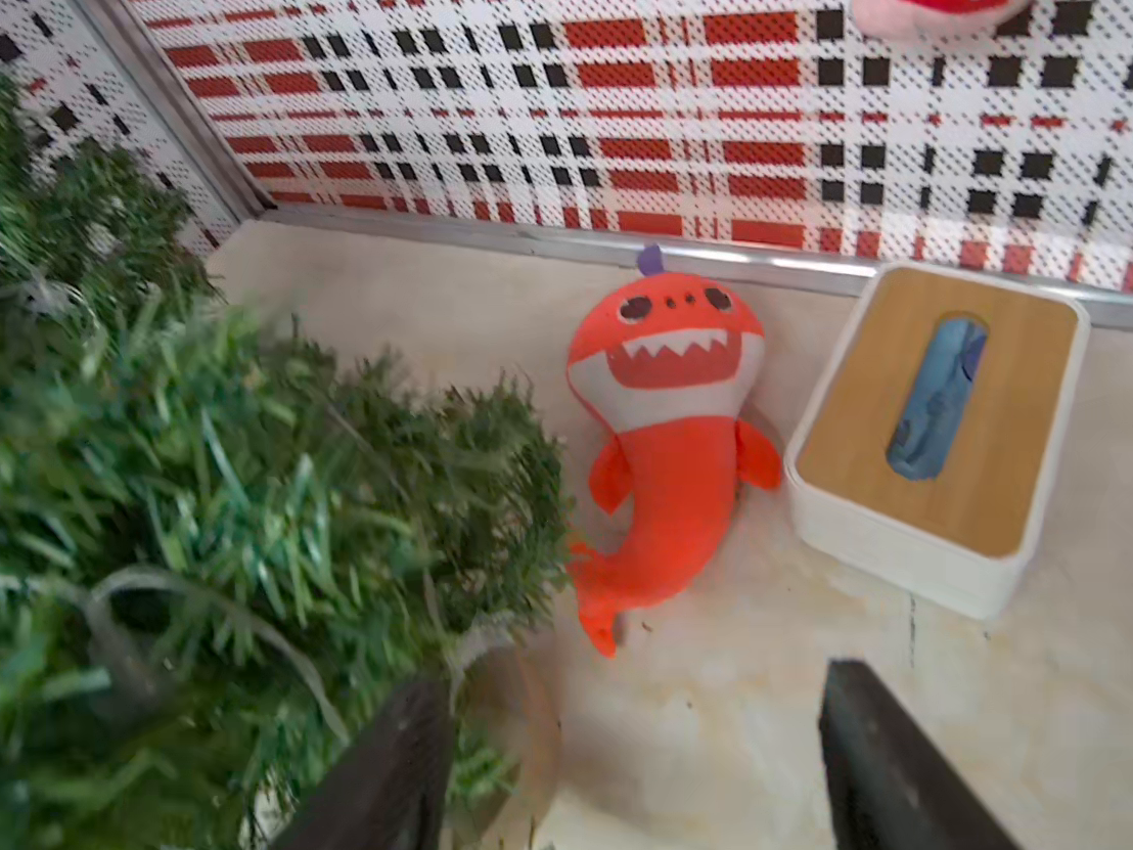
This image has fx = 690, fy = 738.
With the camera turning rightward, would whatever is at the centre of the current view leave the shot later or earlier than the tissue box located at (943, 435)?
A) earlier B) later
A) earlier
Rotate the picture 90 degrees anticlockwise: which edge, bottom or top, is the tissue box located at (943, 435) now closer to?
A) bottom B) top
B) top
